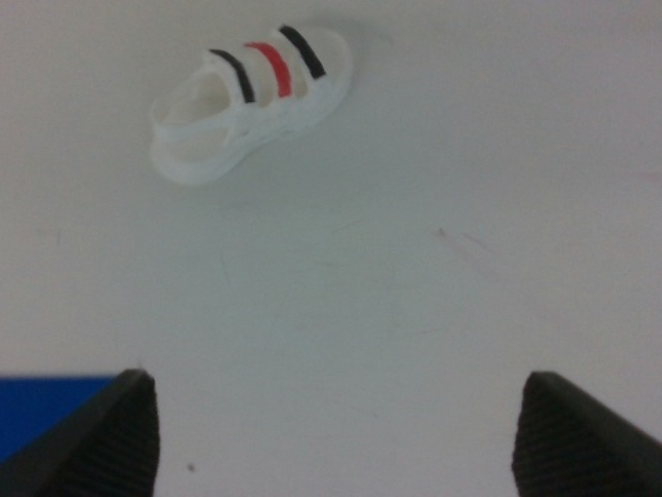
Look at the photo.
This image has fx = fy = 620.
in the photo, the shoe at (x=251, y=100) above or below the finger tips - Above.
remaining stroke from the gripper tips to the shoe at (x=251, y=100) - 24 cm.
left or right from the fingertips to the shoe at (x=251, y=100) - Left.
